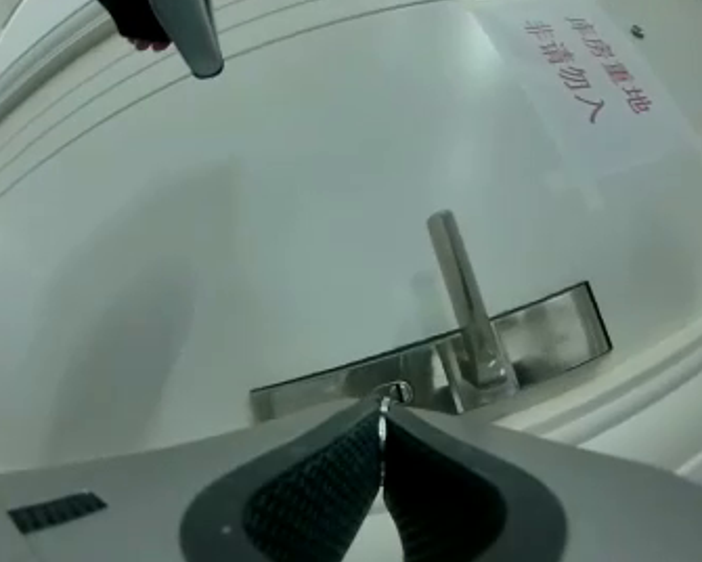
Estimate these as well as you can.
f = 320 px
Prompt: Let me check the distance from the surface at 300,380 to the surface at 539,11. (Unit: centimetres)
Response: 57.3 cm

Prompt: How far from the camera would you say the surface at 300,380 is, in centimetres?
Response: 28.5 cm

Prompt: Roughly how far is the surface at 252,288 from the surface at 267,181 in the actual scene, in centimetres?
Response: 11.6 cm

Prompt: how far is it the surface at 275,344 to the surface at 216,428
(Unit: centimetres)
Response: 10.5 cm

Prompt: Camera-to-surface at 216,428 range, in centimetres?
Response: 29.4 cm

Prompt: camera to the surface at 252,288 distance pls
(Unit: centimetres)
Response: 31.2 cm

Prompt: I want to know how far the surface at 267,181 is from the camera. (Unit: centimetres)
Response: 33.1 cm

